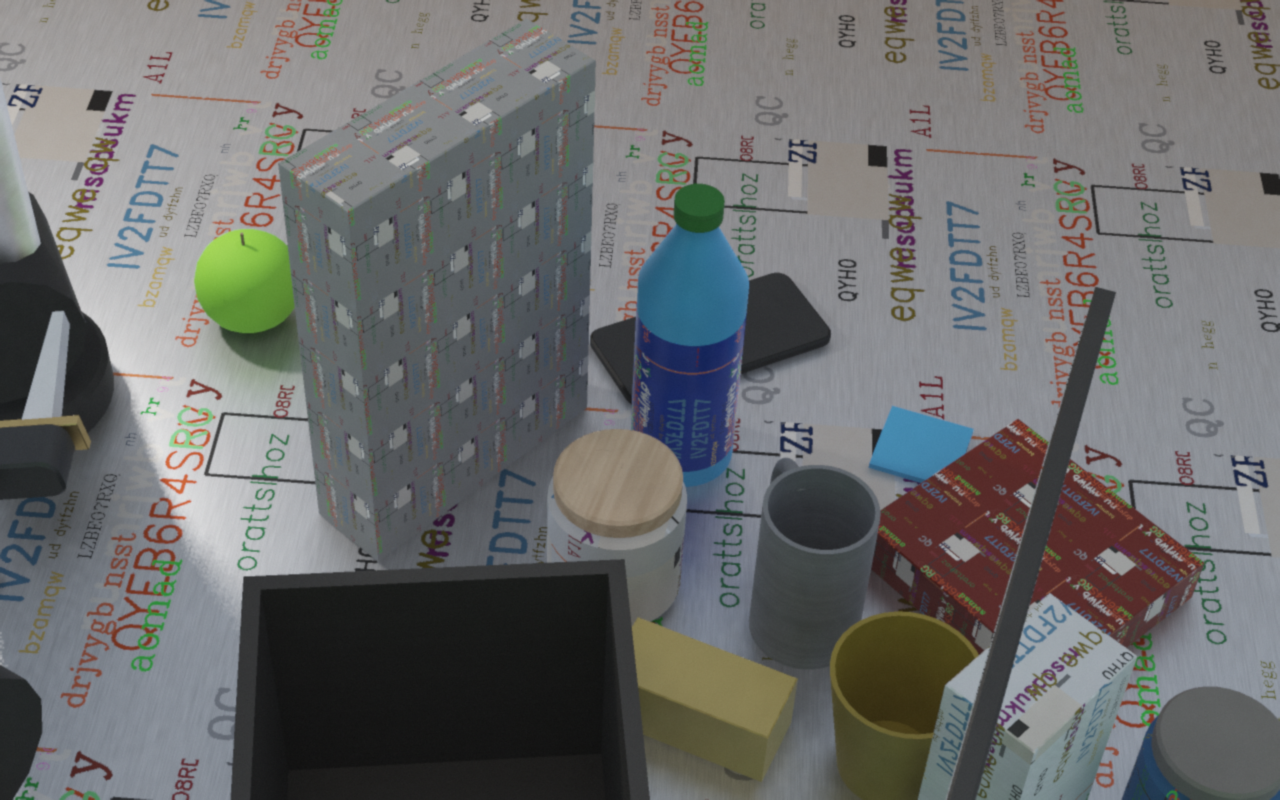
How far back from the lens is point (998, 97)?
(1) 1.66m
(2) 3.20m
1
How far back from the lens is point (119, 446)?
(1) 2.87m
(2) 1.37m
2
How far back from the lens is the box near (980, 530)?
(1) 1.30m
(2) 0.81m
1
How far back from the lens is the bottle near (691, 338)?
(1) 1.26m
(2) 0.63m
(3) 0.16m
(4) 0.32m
1
